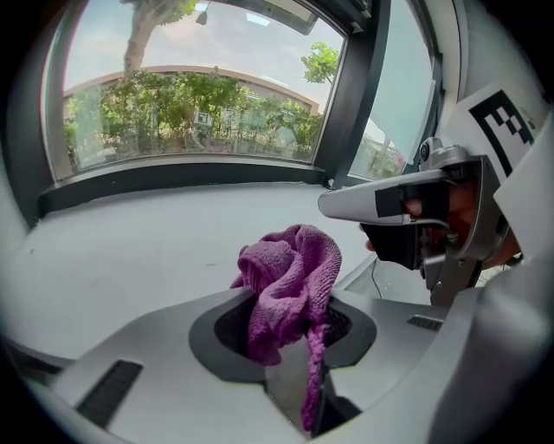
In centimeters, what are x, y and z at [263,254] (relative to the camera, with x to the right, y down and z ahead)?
(-1.0, 2.2, 8.3)

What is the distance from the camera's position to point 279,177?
361 mm

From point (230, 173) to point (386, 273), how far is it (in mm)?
1015

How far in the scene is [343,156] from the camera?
0.37 metres

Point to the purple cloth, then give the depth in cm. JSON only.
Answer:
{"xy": [290, 269], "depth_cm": 8.6}

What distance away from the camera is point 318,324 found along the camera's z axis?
2.59 inches

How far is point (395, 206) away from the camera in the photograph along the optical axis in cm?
6.9

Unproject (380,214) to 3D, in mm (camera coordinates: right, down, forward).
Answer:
(72, -5, 79)

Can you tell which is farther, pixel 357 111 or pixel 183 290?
pixel 357 111

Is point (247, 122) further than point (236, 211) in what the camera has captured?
Yes

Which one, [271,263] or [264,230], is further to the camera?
[264,230]

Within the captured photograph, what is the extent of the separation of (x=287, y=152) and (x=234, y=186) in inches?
9.66

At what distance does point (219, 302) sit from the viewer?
0.241ft

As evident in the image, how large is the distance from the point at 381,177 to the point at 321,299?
1.32m

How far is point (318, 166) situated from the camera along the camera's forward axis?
18.31 inches

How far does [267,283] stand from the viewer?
0.08 meters

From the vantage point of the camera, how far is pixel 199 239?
0.16 m

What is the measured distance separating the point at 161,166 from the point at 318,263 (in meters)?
0.32
